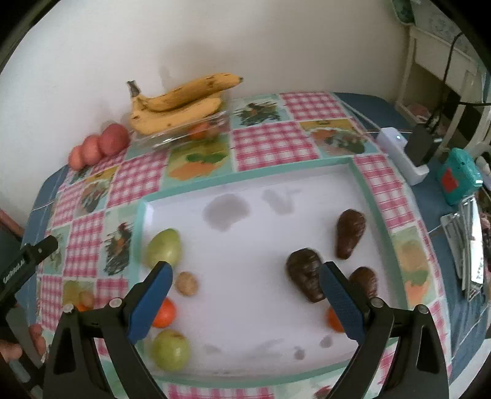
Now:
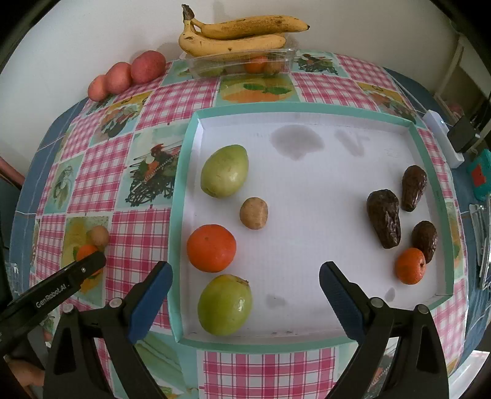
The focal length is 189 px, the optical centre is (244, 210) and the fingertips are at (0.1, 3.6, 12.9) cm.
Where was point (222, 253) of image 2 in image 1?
[164, 315]
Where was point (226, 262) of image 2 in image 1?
[168, 321]
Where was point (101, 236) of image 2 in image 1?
[89, 300]
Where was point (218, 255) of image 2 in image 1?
[160, 317]
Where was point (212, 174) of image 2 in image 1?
[150, 258]
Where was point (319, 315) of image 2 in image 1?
[251, 360]
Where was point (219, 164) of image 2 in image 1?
[154, 249]
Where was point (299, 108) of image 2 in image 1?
[225, 180]
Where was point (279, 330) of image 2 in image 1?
[218, 371]
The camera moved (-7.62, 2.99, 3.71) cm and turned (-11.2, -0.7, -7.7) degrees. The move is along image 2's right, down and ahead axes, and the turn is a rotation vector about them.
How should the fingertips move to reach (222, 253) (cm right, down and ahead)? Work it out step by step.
In image 1: (164, 315)
Lens distortion: too large to triangulate
Estimated depth: about 13.7 cm
Right of the camera = (x - centre x) * depth / focal length = (222 - 244) * 13.7 / 189 = -1.6 cm
Down from the camera = (y - centre y) * depth / focal length = (253 - 210) * 13.7 / 189 = 3.1 cm
Offset = (right, down, depth) - fingertips = (-1.6, 3.1, 13.7) - (0.1, 3.6, 12.9) = (-1.7, -0.5, 0.8) cm
Between the fingers? maybe
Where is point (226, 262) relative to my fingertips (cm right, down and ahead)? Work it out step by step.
In image 1: (168, 321)
Lens distortion: too large to triangulate
Estimated depth: about 13.9 cm
Right of the camera = (x - centre x) * depth / focal length = (226 - 244) * 13.9 / 189 = -1.3 cm
Down from the camera = (y - centre y) * depth / focal length = (262 - 210) * 13.9 / 189 = 3.8 cm
Offset = (right, down, depth) - fingertips = (-1.3, 3.8, 13.9) - (0.1, 3.6, 12.9) = (-1.4, 0.2, 1.0) cm
Between the fingers? maybe
